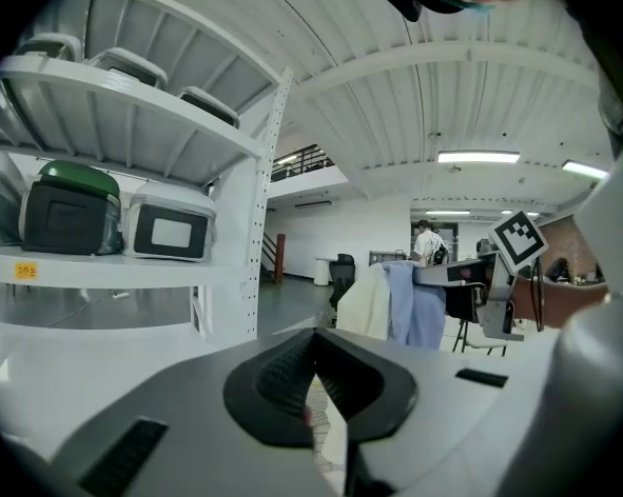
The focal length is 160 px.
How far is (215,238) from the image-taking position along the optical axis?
56.1 cm

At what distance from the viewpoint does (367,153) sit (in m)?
2.417

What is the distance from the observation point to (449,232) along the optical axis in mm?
4476

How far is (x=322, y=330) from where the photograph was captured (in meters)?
0.104

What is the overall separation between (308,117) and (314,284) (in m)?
3.603

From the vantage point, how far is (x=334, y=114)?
167.8 centimetres

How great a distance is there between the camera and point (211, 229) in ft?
1.656

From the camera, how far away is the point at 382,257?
12.226 ft

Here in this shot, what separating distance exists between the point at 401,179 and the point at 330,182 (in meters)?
1.558

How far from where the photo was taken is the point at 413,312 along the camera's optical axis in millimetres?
196

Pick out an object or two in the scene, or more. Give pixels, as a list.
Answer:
- clothes (396, 303)

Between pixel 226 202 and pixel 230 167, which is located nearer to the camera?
pixel 230 167

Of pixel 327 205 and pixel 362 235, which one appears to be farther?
pixel 327 205

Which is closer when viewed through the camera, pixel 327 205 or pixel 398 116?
pixel 398 116

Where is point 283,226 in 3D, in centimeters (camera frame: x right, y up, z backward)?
(-100.2, 76.2, -551.5)

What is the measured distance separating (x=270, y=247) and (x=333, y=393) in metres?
4.503

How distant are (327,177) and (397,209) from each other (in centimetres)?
192.5

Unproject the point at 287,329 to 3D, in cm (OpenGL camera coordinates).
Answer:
(-25.5, -85.0, -155.7)
